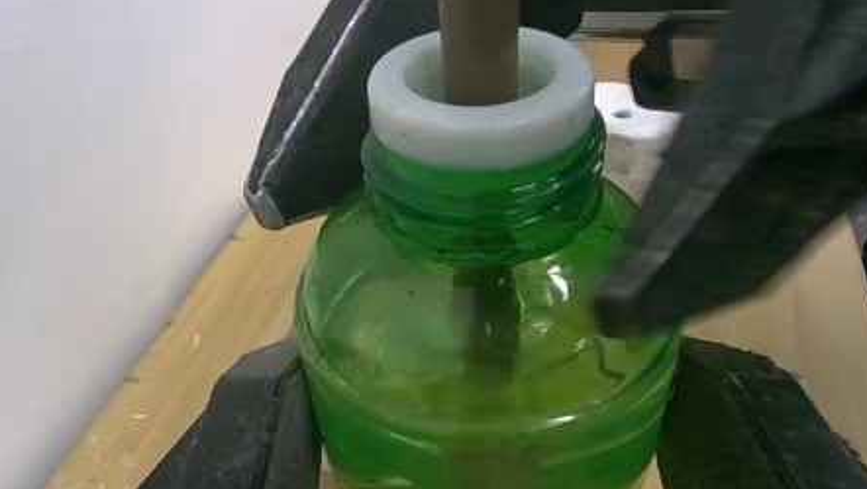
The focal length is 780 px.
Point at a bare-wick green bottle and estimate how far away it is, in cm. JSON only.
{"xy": [485, 393], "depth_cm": 7.4}
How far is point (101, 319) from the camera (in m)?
0.308
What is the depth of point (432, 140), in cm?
6.7
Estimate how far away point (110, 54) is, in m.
0.292
